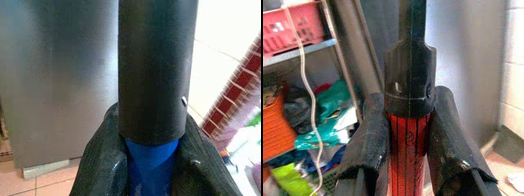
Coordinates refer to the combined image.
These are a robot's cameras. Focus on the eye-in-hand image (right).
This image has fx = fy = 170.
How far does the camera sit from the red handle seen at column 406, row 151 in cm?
The red handle seen at column 406, row 151 appears at a camera distance of 7.7 cm.
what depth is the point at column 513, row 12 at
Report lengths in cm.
Measured from the camera, the point at column 513, row 12 is 69.0 cm away.
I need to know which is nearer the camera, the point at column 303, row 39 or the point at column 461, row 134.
When the point at column 303, row 39 and the point at column 461, row 134 are compared by distance to the camera, the closer is the point at column 461, row 134.
